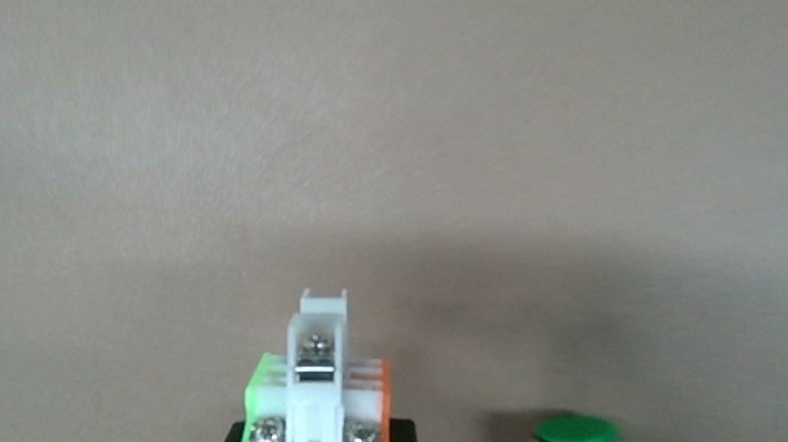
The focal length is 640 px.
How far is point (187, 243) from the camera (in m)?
0.21
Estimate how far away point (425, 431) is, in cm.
21.1
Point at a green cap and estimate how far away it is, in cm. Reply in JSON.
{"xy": [575, 431], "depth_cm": 19.6}
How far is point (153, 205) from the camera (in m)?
0.21
